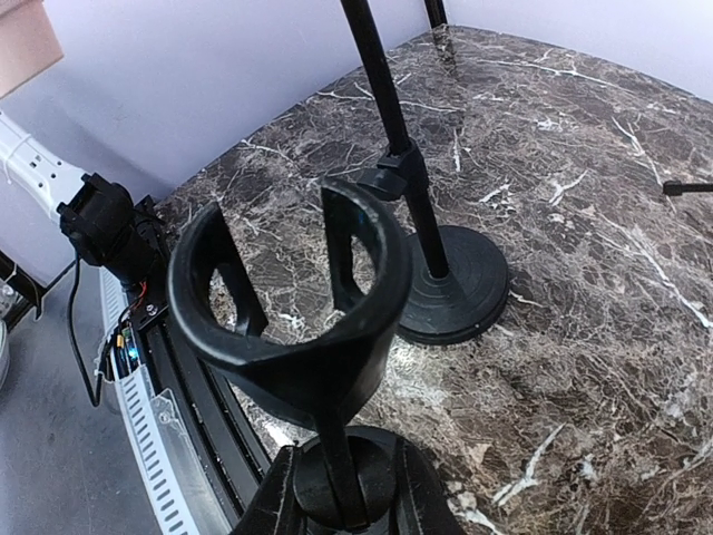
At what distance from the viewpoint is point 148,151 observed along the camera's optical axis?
571mm

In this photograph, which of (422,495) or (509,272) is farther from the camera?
(509,272)

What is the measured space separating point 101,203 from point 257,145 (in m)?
0.284

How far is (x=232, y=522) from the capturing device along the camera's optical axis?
9.60 inches

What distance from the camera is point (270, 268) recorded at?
402 mm

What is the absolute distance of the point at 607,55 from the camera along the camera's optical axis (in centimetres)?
46.4

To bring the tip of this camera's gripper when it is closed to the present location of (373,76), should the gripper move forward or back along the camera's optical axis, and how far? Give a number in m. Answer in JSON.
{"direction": "forward", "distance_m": 0.080}

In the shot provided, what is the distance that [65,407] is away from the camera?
37.2cm

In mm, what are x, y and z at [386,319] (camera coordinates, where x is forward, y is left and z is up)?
(61, -7, -8)

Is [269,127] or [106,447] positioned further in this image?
[269,127]

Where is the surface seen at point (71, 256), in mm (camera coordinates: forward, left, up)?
(588, 512, 21)

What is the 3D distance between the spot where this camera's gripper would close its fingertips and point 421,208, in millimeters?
182

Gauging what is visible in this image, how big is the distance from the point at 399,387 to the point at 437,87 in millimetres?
451

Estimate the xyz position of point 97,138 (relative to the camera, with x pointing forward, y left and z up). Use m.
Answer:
(0.508, 0.405, 0.211)

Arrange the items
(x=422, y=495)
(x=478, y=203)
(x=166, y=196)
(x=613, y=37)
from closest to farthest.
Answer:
(x=422, y=495) < (x=478, y=203) < (x=613, y=37) < (x=166, y=196)

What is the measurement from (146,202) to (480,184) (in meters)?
0.539

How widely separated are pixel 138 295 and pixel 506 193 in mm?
443

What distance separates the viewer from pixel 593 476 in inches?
7.48

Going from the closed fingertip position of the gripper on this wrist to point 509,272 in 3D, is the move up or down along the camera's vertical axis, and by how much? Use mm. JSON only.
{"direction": "up", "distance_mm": 48}

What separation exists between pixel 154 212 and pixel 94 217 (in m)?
0.218

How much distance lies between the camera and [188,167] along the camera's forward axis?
2.069ft

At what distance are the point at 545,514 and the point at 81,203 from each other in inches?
20.21

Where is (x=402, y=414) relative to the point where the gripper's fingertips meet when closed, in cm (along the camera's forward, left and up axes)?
(17.2, -4.1, -5.5)

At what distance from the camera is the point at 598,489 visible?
18.3 centimetres

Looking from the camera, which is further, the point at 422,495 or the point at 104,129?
the point at 104,129

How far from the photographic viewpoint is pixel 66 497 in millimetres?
292

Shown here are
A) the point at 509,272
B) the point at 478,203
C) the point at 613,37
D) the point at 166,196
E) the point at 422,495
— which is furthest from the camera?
the point at 166,196
